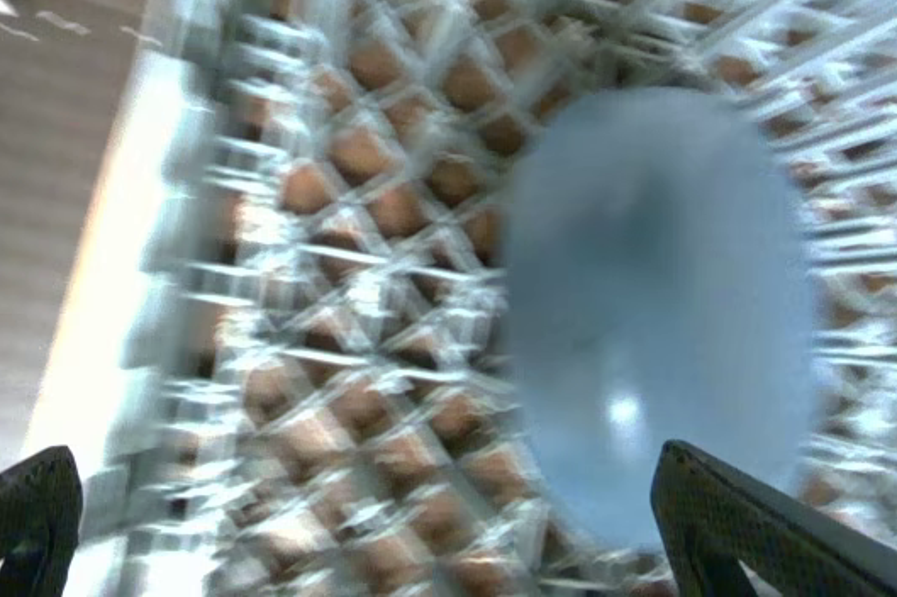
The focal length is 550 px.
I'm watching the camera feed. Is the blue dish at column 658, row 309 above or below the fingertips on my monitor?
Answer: Above.
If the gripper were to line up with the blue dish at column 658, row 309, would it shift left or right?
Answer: Right.
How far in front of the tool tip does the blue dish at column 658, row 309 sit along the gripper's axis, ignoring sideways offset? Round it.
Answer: Around 9 cm.
